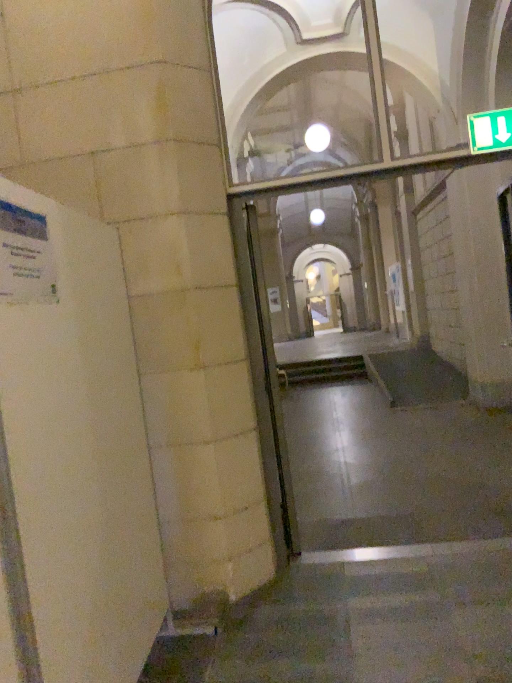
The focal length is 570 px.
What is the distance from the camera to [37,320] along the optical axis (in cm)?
171

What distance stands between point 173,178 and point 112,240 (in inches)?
21.9

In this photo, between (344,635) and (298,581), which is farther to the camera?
(298,581)

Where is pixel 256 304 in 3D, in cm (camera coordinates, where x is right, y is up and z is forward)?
(1, 18, 335)

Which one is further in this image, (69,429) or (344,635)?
(344,635)

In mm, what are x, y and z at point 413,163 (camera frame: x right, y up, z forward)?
(870, 940, 3127)

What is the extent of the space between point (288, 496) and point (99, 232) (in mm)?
2574

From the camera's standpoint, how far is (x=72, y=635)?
1678mm

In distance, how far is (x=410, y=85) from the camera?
313cm

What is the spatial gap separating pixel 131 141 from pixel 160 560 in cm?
209

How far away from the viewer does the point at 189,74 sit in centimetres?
300

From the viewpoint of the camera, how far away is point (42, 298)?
5.78 ft

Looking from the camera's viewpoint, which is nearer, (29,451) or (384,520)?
(29,451)

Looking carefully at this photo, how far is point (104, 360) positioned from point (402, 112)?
2.14 metres

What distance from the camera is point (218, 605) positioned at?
112 inches

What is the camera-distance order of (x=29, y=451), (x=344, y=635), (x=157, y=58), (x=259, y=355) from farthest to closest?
(x=259, y=355), (x=157, y=58), (x=344, y=635), (x=29, y=451)

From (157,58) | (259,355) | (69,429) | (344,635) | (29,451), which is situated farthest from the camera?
(259,355)

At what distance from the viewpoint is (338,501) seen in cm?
422

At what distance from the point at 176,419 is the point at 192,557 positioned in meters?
0.74

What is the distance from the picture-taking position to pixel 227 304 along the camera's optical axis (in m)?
3.11

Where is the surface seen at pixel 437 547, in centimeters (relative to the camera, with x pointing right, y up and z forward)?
(105, -123, 328)

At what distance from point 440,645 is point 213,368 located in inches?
64.1

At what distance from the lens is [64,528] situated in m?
1.71
